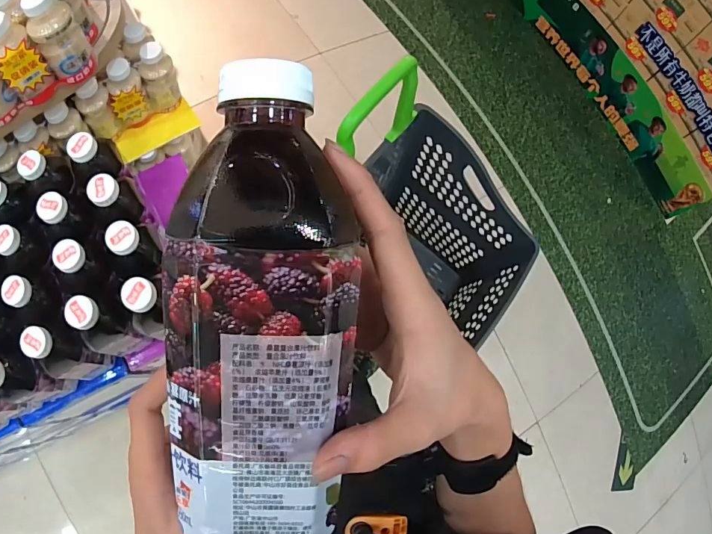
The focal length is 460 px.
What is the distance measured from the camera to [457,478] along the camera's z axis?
28.4cm

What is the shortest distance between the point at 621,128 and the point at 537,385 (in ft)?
4.726

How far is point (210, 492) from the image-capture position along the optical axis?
0.555ft

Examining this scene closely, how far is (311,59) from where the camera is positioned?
1.774 m

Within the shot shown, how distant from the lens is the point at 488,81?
1920mm

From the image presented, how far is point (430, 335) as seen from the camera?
0.205 metres

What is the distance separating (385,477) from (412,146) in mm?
920

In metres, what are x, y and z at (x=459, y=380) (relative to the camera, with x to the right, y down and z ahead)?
(0.052, 0.055, 0.217)

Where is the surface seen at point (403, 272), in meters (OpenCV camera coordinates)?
(0.021, 0.002, 0.198)

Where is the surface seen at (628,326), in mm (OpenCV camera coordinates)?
(1260, 244, 1811)

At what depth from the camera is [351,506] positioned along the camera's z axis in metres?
0.321

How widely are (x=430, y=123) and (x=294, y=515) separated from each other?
0.990 m

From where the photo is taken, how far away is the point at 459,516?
30.2cm

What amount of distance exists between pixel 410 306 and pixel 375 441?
60mm

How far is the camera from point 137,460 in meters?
0.204

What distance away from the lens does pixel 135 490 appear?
207mm
